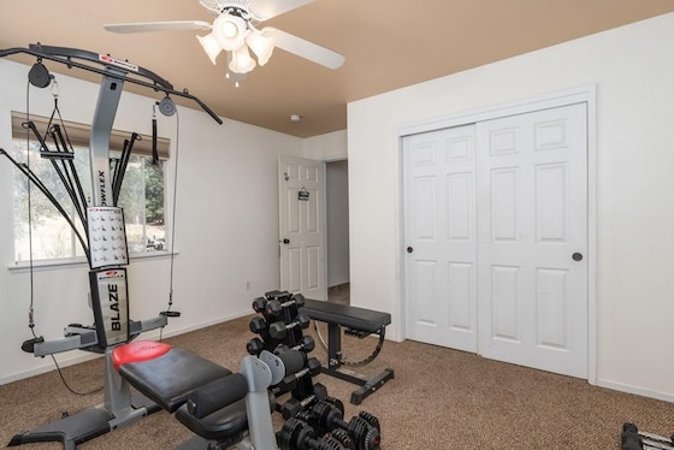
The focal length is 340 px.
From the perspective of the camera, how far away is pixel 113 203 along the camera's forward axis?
88.3 inches

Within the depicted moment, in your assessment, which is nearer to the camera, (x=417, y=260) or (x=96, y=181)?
(x=96, y=181)

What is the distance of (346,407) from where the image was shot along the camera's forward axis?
2.18 m

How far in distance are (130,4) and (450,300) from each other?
318 cm

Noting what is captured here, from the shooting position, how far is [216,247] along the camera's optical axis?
4103mm

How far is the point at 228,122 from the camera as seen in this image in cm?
423

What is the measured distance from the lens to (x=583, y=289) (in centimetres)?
245

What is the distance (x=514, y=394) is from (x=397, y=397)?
2.62 feet

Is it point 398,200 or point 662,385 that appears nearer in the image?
point 662,385

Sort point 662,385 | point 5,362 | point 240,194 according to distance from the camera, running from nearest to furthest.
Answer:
1. point 662,385
2. point 5,362
3. point 240,194

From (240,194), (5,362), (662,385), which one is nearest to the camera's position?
(662,385)

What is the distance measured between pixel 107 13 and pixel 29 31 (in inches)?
26.6

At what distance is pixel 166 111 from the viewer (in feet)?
7.69

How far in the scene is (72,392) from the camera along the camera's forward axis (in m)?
2.50

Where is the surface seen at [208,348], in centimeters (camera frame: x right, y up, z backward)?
(-121, -117, -328)

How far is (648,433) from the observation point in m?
1.80

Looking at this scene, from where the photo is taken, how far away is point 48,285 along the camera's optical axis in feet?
9.47

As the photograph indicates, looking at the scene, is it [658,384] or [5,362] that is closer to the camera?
[658,384]

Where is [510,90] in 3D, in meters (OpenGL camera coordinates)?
(1.40, 1.08, -2.73)

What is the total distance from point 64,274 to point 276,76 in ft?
8.11

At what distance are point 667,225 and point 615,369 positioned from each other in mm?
1029

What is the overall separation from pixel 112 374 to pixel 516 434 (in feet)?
7.65

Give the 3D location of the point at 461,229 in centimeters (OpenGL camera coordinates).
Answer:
(112, -4, -305)
